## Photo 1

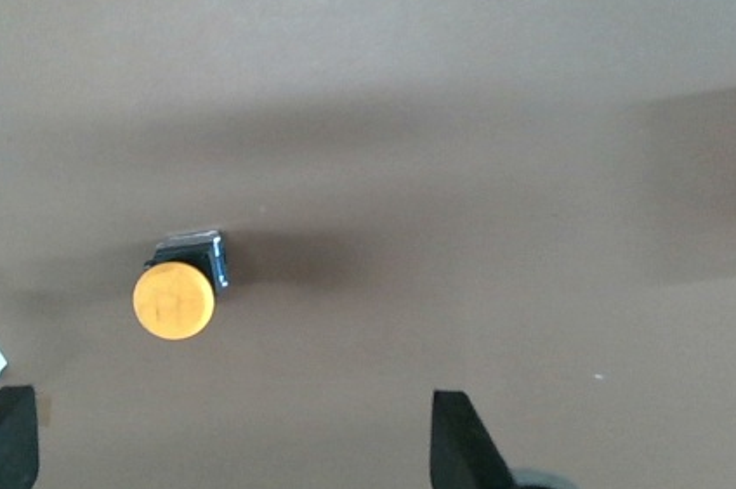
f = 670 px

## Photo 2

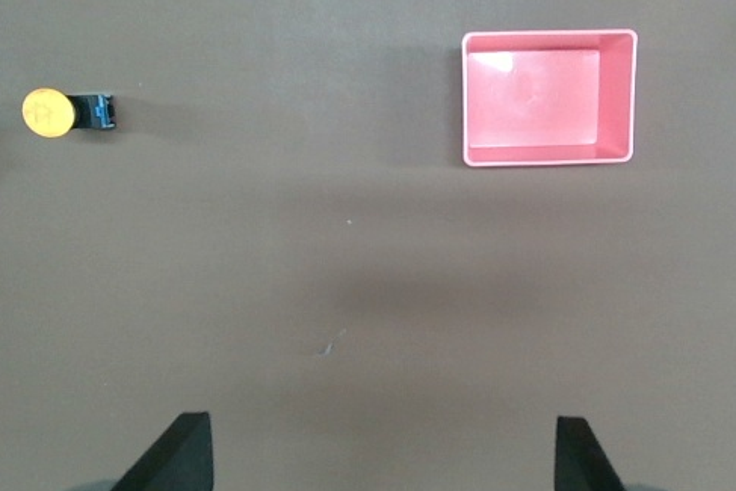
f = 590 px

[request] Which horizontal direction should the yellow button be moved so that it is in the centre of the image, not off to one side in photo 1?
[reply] right
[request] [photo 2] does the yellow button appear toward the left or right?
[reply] left
